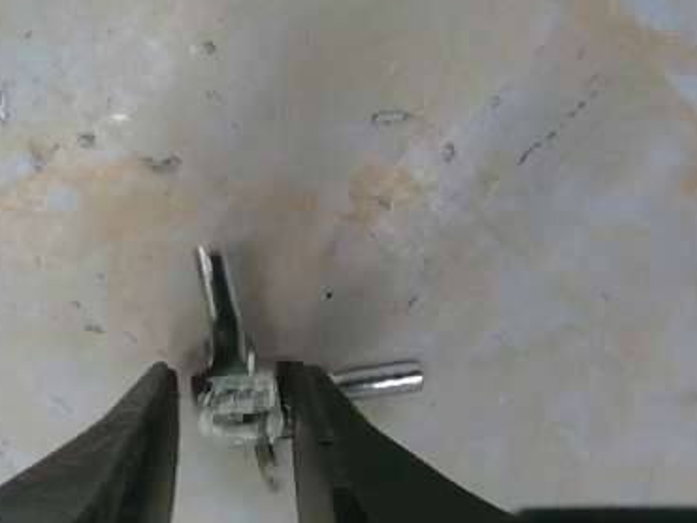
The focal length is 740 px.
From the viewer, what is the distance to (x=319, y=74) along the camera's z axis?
5.27 inches

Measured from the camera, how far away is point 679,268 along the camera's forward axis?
6.06 inches

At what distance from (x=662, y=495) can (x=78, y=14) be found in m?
0.159

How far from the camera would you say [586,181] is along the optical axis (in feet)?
0.479

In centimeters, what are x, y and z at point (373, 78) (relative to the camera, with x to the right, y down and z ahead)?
(0.4, -3.3, 13.5)

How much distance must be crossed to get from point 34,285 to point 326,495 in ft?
0.279

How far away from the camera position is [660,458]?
0.169m

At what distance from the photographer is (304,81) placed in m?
0.134

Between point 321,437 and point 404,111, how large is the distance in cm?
6.4

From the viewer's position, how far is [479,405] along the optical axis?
0.527 ft

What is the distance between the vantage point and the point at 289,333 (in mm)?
151

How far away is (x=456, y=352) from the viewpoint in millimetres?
156

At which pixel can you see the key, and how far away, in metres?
(219, 305), 0.146 metres

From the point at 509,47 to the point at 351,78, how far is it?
28mm

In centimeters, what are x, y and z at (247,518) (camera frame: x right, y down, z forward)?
(-2.3, 5.8, 16.5)
